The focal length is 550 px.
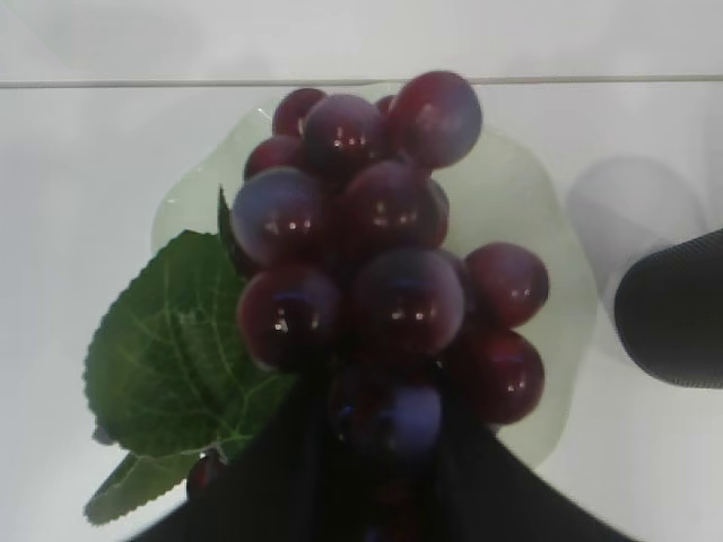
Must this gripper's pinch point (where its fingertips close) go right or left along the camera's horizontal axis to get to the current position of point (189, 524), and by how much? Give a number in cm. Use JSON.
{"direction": "left", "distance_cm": 2.2}

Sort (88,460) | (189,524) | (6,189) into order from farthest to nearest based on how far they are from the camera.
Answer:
(6,189) > (88,460) > (189,524)

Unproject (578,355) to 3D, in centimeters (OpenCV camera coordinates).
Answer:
(10.8, 5.1, 28.0)

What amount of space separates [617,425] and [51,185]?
0.353 meters

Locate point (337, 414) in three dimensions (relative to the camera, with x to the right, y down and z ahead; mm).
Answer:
(-4, 29, 99)

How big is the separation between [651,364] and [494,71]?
198 mm

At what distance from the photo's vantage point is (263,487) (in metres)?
0.073

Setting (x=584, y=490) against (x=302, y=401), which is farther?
(x=584, y=490)

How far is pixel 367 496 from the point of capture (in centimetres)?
9.8

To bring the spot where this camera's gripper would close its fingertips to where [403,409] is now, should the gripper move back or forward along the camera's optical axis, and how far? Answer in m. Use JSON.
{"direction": "back", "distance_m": 0.026}

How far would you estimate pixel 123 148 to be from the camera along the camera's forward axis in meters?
0.336

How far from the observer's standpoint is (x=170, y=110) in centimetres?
34.3

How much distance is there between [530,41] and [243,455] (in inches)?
13.77

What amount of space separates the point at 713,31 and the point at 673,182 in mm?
112

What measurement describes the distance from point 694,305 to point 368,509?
0.219 metres

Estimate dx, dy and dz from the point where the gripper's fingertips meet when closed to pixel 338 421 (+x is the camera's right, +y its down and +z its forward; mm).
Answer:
(-7, -2, -21)

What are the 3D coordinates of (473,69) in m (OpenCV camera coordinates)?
(0.071, -0.117, 0.356)

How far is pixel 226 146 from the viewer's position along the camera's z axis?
28.0 cm

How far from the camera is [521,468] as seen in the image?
7.9 cm

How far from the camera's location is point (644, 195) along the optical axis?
343 millimetres

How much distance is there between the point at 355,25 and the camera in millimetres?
360

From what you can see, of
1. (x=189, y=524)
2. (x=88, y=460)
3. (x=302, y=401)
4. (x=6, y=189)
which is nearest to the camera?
(x=189, y=524)

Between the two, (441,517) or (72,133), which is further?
(72,133)

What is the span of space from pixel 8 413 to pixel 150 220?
0.418ft

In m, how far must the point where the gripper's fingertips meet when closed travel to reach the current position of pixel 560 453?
0.230

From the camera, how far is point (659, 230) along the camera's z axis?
339 mm

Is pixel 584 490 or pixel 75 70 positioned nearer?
pixel 584 490
